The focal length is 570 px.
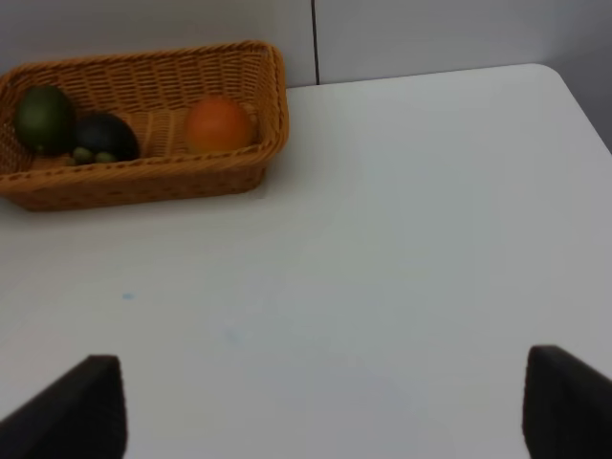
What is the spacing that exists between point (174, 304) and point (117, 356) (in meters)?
0.059

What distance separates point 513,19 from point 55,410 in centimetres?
65.6

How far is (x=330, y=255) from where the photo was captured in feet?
1.617

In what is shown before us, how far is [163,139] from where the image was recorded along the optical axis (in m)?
0.603

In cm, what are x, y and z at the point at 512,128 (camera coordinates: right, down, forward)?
(21.4, -10.8, 59.6)

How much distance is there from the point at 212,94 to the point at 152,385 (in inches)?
13.53

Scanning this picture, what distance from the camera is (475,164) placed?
561 mm

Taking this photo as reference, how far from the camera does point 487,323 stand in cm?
43.4

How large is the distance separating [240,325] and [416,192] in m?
0.210

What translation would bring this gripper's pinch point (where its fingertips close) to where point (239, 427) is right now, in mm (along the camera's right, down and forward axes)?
(-48, 100, 272)

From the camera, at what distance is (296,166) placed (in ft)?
1.901

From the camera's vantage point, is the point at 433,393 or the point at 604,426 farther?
the point at 433,393

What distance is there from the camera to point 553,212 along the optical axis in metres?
0.509

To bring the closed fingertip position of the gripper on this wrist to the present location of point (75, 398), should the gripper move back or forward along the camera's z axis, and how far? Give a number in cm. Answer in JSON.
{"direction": "back", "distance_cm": 2.1}

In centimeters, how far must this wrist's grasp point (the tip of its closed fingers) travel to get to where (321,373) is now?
30.3

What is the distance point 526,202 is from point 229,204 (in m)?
0.272

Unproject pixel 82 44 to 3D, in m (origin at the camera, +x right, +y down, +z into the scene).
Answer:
(-0.236, -0.202, 0.621)

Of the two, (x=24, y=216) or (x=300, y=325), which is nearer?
(x=300, y=325)

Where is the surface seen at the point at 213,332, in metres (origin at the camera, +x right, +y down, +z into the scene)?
(-0.070, 0.076, 0.447)

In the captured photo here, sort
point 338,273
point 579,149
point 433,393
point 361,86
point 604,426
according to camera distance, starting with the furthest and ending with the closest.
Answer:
point 361,86
point 579,149
point 338,273
point 433,393
point 604,426

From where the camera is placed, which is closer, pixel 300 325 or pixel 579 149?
pixel 300 325

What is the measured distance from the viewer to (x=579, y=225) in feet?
1.626

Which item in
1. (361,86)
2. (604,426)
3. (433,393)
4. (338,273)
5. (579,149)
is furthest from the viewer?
(361,86)

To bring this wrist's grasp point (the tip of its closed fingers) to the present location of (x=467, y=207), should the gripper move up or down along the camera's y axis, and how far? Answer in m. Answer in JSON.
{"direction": "up", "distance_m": 0.055}

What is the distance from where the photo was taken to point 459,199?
52.9cm

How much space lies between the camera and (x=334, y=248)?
499 millimetres

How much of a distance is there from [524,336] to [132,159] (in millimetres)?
382
